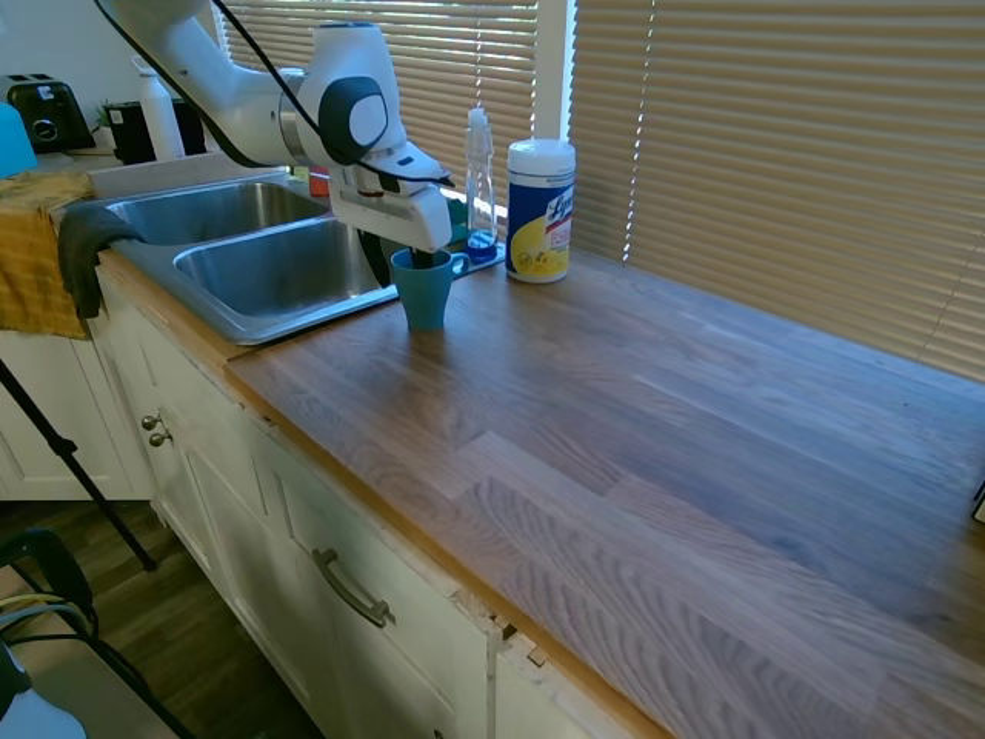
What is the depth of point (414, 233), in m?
0.74
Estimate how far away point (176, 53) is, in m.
0.53
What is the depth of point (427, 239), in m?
0.73
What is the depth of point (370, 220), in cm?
79.4
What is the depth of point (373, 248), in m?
0.84
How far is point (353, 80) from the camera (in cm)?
60.3
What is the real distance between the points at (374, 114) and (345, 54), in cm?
6.4
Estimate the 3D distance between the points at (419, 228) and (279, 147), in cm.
18.4
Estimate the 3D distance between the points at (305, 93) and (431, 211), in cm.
18.9
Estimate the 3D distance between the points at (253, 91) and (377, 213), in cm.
20.7
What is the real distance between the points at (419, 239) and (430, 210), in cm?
4.6
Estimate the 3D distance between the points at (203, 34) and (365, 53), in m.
0.15
